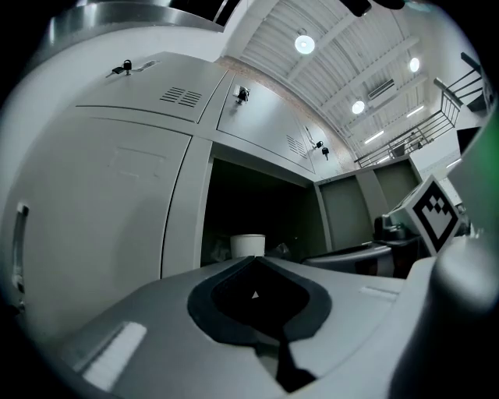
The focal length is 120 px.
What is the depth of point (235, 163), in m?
0.195
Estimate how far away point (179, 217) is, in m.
0.107
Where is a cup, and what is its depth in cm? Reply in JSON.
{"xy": [248, 245], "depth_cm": 20.5}
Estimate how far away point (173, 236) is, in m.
0.098
